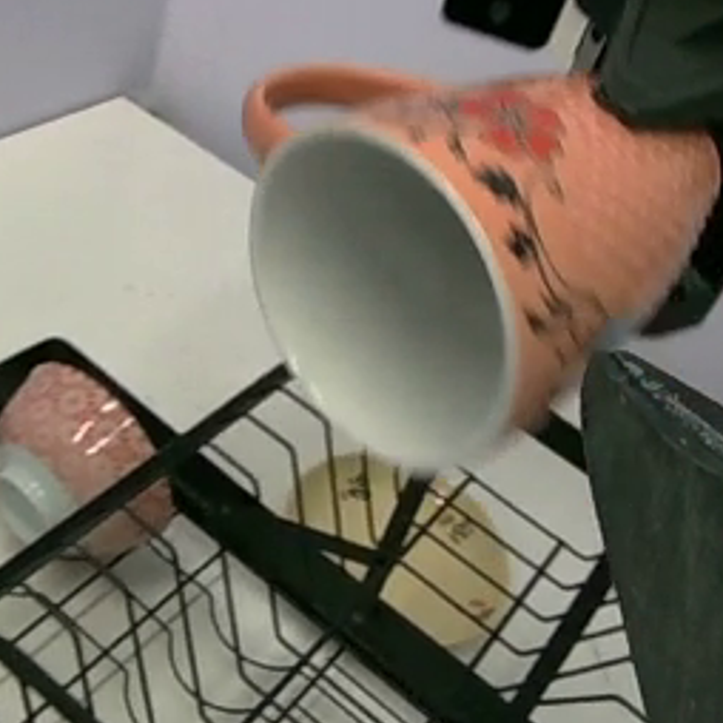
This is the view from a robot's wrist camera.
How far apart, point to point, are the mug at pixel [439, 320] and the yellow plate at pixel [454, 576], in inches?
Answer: 20.3 inches or so.
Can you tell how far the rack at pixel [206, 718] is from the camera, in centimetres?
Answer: Looks like 58.5 centimetres.
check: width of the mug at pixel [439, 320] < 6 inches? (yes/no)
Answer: Yes.
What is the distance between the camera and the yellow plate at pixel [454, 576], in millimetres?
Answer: That's 718 millimetres.
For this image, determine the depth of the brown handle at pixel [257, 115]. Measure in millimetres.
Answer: I'd estimate 278 millimetres.
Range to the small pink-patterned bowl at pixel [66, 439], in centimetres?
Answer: The depth is 57.9 centimetres.
